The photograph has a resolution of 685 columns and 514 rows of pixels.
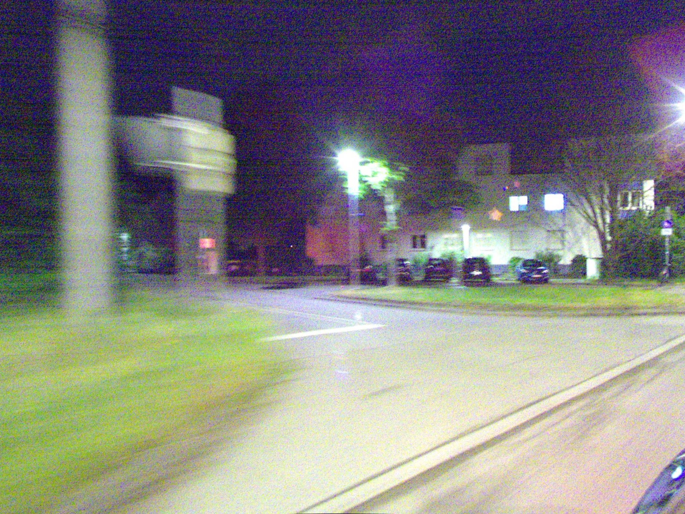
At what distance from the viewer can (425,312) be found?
1321 cm

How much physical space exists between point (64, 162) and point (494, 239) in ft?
102

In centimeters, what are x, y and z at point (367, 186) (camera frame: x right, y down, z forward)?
(132, -353, 2206)

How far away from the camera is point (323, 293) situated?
2029 cm

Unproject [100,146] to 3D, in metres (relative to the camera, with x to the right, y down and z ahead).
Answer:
(-4.10, -1.81, 7.19)

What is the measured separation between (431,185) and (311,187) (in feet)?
48.5

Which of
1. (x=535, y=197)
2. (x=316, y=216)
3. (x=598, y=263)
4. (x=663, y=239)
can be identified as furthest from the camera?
(x=316, y=216)

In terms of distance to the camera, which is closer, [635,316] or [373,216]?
[635,316]

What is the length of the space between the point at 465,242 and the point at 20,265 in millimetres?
32544

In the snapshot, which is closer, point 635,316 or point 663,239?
point 635,316

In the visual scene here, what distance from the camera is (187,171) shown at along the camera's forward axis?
3030 centimetres

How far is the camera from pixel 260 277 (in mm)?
31888

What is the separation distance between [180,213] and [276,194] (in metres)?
27.5

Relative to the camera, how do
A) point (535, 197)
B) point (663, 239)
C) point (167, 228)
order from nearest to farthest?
point (663, 239) < point (535, 197) < point (167, 228)

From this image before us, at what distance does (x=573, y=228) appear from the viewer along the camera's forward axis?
3453cm

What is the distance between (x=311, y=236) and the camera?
40011 mm

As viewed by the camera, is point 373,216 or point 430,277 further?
point 373,216

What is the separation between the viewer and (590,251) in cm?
3427

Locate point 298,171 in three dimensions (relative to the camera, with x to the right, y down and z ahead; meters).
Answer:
(-3.51, -6.49, 33.61)

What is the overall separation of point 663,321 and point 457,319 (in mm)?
4631

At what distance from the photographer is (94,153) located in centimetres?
705

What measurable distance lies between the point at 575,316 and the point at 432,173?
9.20 meters

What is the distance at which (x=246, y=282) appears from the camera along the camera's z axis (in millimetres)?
28149
